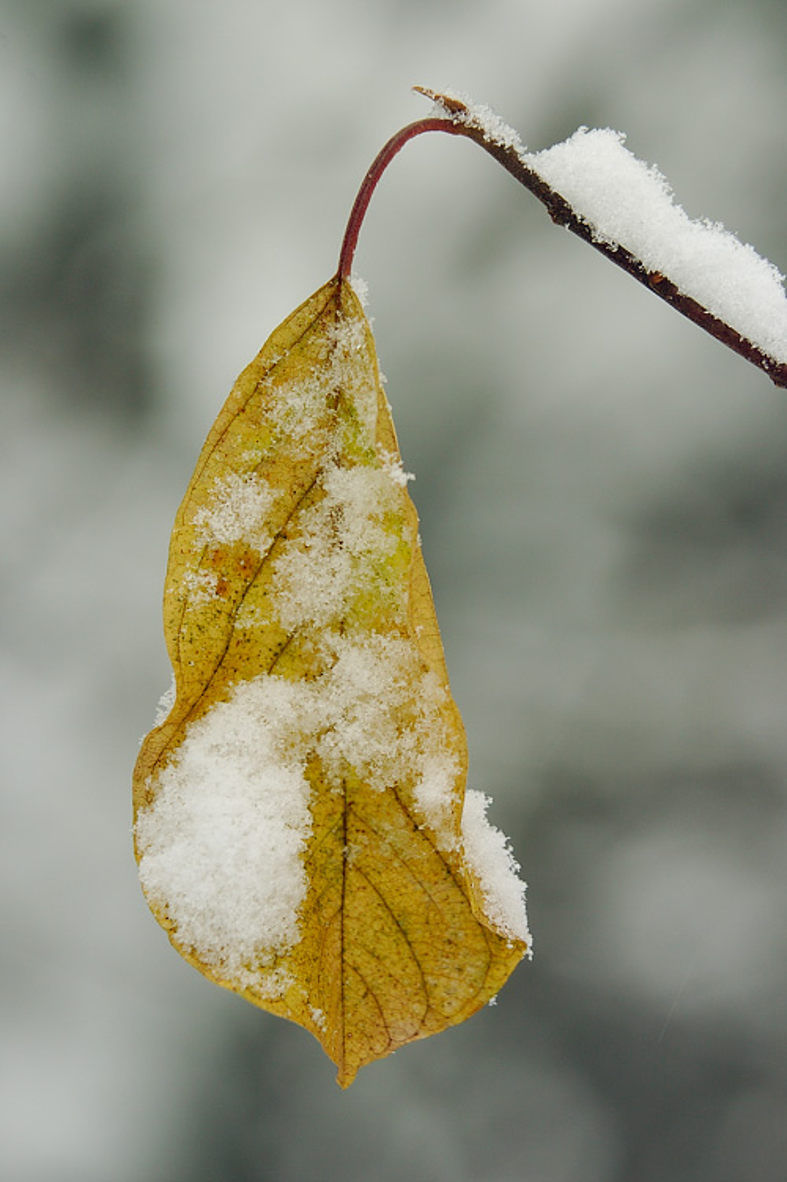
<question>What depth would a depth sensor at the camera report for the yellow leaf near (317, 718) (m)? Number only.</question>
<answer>0.085</answer>
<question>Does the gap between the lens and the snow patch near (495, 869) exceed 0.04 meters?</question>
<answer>yes</answer>
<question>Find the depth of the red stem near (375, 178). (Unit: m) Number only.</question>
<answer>0.079</answer>
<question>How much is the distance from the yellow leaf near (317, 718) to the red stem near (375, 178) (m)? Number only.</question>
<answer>0.046</answer>
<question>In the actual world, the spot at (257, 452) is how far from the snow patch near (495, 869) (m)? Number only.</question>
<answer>0.044</answer>
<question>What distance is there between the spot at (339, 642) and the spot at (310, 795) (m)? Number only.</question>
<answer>0.014</answer>
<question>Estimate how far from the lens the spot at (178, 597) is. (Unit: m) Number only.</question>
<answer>0.084</answer>
